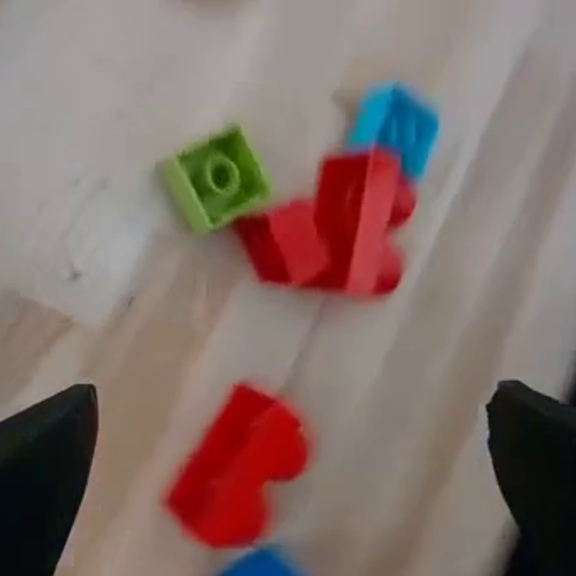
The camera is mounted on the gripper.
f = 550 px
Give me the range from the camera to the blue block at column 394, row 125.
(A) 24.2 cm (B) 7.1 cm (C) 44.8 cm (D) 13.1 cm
(A)
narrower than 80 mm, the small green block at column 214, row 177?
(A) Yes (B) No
(A)
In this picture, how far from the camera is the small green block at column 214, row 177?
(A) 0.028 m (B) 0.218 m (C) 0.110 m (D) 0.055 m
(B)
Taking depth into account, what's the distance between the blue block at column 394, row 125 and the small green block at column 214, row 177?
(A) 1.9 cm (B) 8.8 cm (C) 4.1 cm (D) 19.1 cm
(B)
